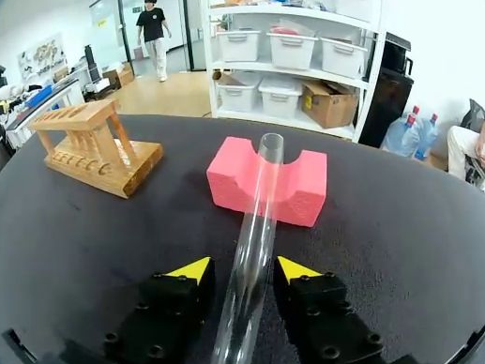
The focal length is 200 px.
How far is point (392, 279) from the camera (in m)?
0.109
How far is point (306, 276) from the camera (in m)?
0.083
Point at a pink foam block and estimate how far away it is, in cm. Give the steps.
Pixel: (295, 183)
Edges: (206, 170), (325, 192)
Apparent size = √((325 − 206)² + (192 − 170)²) = 121 px
True size ≈ 7.9 cm
Depth = focal length × true size ÷ apparent size = 200 × 7.9 ÷ 121 = 13.1 cm
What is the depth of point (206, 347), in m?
0.081
